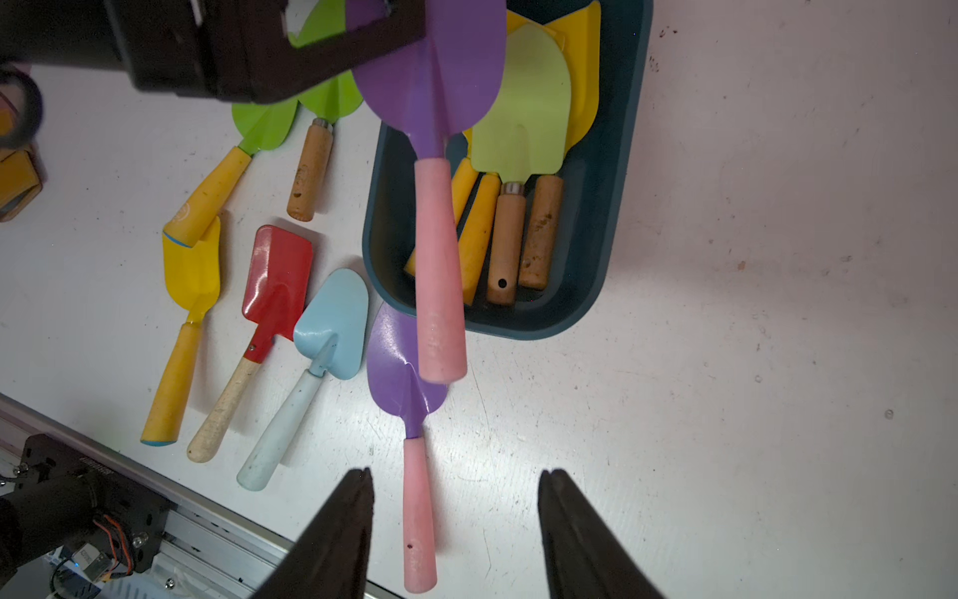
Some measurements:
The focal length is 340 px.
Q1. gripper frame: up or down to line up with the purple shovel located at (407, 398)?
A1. For pointing at the purple shovel located at (407, 398), the required vertical shift in the gripper's own frame is down.

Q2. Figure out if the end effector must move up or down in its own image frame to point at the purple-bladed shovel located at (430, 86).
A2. Should be up.

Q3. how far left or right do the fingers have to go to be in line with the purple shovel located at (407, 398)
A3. It's 5.1 cm to the left.

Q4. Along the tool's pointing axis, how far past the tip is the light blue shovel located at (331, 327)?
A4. 19.7 cm more.

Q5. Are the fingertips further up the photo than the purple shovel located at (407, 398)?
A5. No.

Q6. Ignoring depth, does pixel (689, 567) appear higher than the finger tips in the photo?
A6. No.

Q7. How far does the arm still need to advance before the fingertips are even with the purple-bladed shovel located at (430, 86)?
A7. The purple-bladed shovel located at (430, 86): 12.3 cm.

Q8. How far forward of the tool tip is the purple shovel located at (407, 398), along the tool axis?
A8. That'd be 16.3 cm.

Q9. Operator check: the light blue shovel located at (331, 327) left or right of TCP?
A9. Pretty sure it's left.

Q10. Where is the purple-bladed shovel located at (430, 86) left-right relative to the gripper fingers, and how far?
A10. 1.7 cm to the left, roughly.

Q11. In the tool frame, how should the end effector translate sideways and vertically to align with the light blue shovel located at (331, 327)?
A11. It's 12.2 cm to the left and 6.9 cm down.

